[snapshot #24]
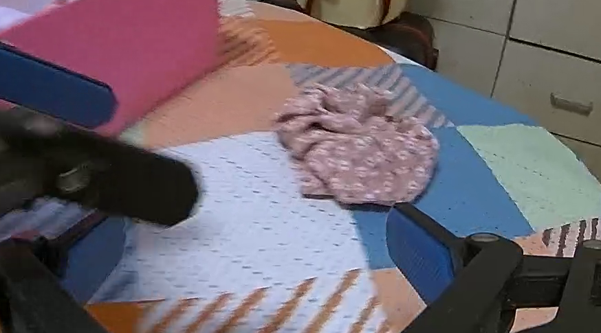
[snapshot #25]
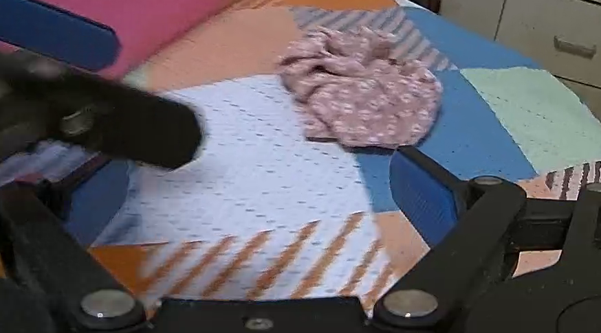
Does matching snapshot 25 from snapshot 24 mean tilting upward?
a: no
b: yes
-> a
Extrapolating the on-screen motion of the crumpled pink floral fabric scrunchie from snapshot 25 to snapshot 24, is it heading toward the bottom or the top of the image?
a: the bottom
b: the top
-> a
